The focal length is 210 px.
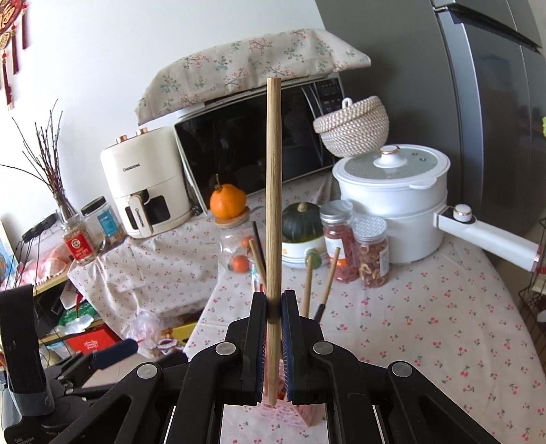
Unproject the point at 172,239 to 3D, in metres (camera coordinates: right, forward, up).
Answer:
(-0.295, 0.695, -0.028)

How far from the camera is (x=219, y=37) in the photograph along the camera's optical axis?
716 millimetres

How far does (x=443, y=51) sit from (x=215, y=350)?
688 mm

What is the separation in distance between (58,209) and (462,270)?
124.9 centimetres

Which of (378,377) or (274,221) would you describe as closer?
(378,377)

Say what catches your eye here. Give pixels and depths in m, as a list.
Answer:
- wooden chopstick [273,191]: 0.120 m
- holder [300,415]: 0.222 m

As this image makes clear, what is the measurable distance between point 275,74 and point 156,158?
15.12 inches

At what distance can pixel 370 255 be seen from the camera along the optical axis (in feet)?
1.304

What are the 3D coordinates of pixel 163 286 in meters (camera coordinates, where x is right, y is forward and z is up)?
(-0.341, 0.713, -0.175)

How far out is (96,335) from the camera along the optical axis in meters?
0.783

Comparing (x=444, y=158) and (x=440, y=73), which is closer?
(x=444, y=158)

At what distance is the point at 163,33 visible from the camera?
2.147 ft

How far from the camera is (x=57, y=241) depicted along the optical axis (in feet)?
2.463

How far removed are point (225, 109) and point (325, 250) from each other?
399 millimetres

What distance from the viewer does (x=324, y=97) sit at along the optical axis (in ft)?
1.942

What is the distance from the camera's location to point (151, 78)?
718 mm

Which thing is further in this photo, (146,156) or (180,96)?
(146,156)

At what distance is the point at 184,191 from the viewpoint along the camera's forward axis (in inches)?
28.01
